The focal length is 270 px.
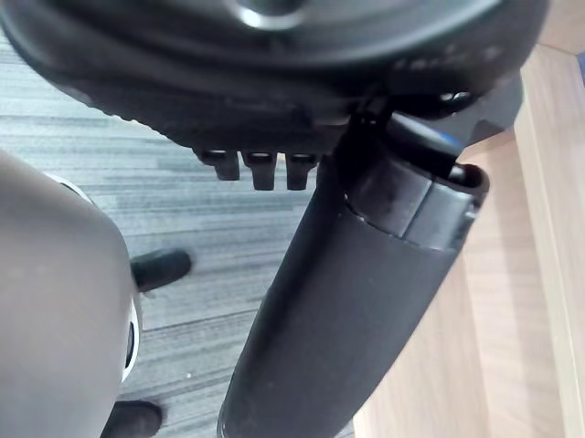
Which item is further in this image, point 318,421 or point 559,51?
point 559,51

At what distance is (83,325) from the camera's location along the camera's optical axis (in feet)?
0.487

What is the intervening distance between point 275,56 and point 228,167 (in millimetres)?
90

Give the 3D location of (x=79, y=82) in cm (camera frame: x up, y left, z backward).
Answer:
(2.4, 3.6, -4.4)

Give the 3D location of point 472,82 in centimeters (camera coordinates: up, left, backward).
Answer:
(2.5, -2.8, -4.5)

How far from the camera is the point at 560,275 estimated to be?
10.21 inches

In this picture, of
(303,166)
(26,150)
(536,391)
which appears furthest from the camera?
(536,391)

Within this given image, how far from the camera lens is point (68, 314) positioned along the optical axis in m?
0.139

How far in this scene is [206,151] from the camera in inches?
3.73

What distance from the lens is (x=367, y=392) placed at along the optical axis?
0.068 metres

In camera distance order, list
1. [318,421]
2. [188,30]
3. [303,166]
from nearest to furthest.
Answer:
[188,30]
[318,421]
[303,166]

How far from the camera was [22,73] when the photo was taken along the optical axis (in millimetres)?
514

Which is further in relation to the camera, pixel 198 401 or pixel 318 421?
pixel 198 401

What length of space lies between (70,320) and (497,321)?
2.695 ft

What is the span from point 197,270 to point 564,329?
22.44 inches

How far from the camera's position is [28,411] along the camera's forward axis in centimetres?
11.3

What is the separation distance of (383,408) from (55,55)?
748mm

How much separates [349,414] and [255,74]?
78mm

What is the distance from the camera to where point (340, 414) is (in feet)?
0.218

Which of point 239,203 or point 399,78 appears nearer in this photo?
point 399,78

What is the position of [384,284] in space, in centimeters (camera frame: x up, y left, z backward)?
(-1.0, -1.6, -5.3)

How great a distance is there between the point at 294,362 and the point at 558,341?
33.3cm

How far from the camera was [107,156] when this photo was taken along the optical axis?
54.8 centimetres
